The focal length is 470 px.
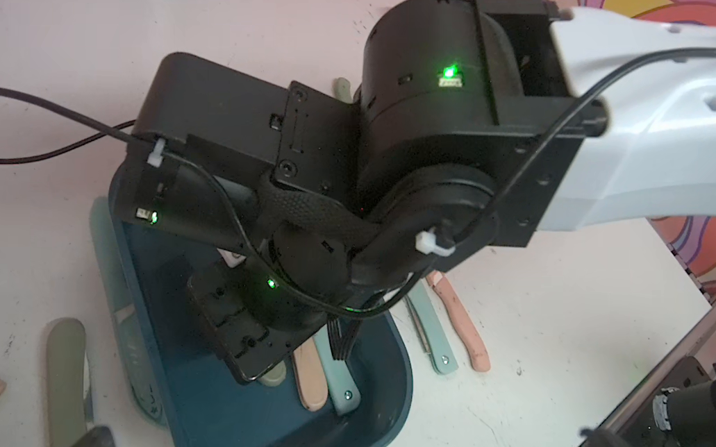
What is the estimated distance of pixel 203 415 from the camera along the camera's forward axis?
32.3 cm

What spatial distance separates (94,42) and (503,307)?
468 mm

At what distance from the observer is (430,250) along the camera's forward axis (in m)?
0.166

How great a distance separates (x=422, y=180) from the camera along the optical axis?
15.2 cm

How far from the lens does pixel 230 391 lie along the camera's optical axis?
0.336m

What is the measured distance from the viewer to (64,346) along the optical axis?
30.3 cm

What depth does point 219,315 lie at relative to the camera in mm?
261

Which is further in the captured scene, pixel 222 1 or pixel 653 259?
pixel 653 259

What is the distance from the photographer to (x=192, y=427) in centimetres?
31.7

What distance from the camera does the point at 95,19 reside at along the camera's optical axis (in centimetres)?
43.6

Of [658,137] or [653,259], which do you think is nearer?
[658,137]

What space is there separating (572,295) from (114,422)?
0.461m

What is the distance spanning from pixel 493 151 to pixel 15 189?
35.5 cm

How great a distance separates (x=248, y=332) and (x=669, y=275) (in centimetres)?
59.8

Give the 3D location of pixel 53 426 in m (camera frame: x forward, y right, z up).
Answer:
(0.284, -0.185, -0.114)

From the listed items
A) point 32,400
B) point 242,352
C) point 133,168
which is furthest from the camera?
point 32,400

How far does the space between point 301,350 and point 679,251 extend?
0.653 m

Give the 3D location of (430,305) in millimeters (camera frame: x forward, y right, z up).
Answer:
(442, 66, -70)

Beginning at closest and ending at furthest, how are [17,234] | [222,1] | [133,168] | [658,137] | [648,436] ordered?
1. [658,137]
2. [133,168]
3. [17,234]
4. [648,436]
5. [222,1]

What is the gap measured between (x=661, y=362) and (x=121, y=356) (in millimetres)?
556

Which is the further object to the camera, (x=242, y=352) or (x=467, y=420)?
(x=467, y=420)

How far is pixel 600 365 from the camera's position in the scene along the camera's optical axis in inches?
19.81

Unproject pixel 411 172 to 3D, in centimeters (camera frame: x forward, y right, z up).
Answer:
(15.6, 1.8, 1.6)
